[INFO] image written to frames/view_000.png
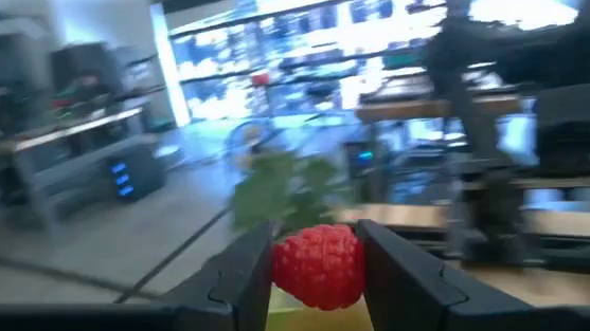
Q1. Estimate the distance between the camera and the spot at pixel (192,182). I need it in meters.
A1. 3.78 m

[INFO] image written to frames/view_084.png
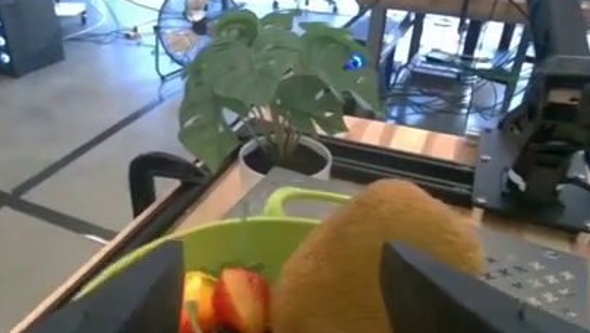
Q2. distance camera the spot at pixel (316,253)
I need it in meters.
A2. 0.15 m

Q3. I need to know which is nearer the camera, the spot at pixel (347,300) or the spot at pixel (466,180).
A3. the spot at pixel (347,300)

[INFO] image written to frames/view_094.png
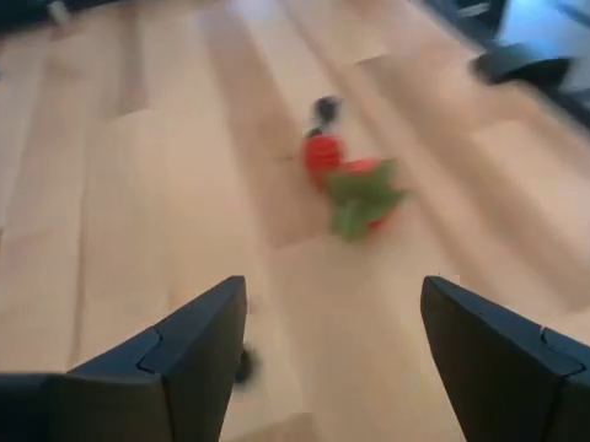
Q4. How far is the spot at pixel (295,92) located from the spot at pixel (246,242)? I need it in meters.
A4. 0.13 m

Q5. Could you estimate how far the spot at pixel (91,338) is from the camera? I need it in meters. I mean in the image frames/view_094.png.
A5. 0.17 m

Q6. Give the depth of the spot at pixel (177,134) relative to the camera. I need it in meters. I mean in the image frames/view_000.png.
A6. 5.01 m

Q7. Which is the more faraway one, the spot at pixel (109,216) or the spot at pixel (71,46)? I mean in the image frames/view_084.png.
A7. the spot at pixel (71,46)

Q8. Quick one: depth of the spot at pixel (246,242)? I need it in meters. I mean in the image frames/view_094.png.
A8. 0.20 m

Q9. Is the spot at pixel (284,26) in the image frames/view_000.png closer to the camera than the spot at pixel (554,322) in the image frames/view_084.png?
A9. no

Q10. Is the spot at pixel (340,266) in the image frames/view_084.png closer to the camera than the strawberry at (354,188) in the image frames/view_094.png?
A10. yes

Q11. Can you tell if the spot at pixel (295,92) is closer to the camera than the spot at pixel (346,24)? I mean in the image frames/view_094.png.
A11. yes

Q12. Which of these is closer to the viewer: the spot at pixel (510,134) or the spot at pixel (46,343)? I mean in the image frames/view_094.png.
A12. the spot at pixel (46,343)

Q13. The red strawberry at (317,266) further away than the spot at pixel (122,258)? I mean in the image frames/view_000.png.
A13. no

